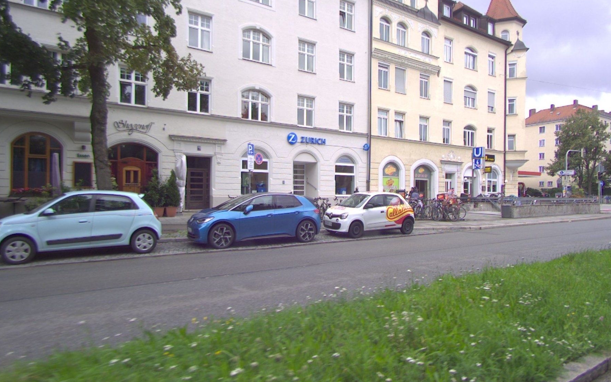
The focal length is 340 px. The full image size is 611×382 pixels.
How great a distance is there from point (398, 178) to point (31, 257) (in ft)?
77.6

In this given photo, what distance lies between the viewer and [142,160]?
688 inches

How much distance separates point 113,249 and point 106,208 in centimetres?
128

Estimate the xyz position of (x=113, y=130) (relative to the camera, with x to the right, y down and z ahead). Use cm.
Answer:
(-952, -289, 1661)

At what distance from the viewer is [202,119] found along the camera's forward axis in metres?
18.9

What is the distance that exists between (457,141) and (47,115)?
2968cm

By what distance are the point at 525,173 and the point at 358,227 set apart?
76.5 m

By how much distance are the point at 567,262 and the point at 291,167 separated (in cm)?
1933

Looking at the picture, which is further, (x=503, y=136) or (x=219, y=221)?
(x=503, y=136)

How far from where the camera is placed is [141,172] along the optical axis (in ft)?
57.4

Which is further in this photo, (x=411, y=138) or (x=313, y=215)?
(x=411, y=138)

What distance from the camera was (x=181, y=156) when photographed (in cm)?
1674

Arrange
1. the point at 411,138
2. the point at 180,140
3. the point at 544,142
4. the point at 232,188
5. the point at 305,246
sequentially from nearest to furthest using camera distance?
the point at 305,246
the point at 180,140
the point at 232,188
the point at 411,138
the point at 544,142

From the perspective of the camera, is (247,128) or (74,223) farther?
(247,128)

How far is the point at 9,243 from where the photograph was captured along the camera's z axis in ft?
23.9

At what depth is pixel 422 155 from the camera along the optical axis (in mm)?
28178

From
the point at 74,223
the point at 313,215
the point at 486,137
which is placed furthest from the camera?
the point at 486,137

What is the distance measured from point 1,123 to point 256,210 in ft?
42.5

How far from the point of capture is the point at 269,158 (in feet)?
69.1

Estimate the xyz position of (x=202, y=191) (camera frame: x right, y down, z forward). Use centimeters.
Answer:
(-594, 2, 1940)

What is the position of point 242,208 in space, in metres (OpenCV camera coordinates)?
(-1.80, 0.49, 9.66)

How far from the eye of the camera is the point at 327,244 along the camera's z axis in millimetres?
10069

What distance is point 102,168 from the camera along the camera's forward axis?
410 inches
